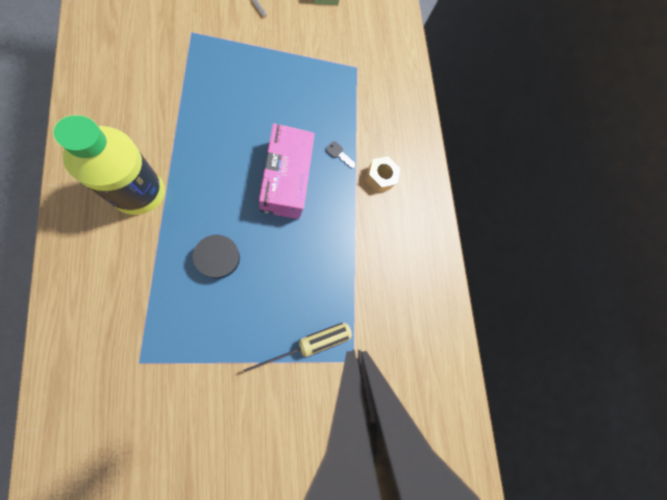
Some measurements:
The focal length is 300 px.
Estimate the distance between the camera and the key at <338, 153>. Round it.
Answer:
Approximately 40 centimetres.
Could you estimate how far the box at <286, 172> is from the camera? Round it.
Answer:
Approximately 34 centimetres.
Given the cap at <216, 256> and the bottle at <108, 165>, return the one closer to the camera.
Answer:
The bottle.
Check: the screwdriver at <316, 343> nearer than 50 centimetres to camera?
Answer:
Yep.
For this image, determine the depth of the nut at <387, 170>. Round it.
Answer:
Approximately 41 centimetres.
From this vantage point, how far off is the spot at pixel <355, 43>? Round it.
Answer:
Approximately 45 centimetres.
